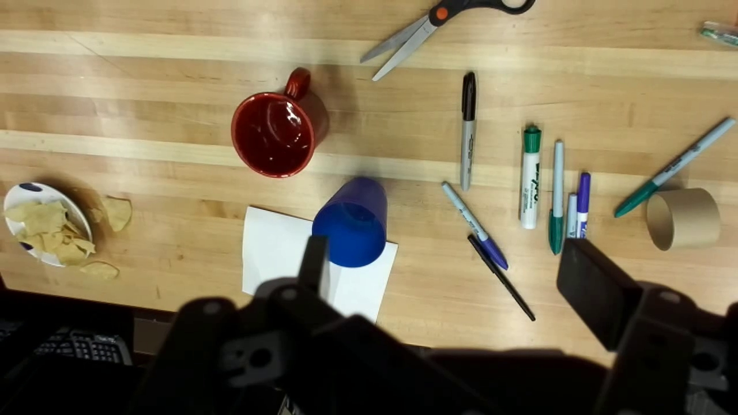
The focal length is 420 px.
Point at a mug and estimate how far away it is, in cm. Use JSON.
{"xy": [280, 120], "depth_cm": 49.8}
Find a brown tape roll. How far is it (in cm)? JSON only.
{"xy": [682, 214], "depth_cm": 42.3}
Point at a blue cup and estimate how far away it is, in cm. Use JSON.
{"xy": [349, 221], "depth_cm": 48.5}
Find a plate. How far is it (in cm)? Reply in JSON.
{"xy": [29, 192], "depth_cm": 60.0}
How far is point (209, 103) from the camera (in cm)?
52.1
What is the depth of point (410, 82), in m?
0.472
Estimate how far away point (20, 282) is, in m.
0.709
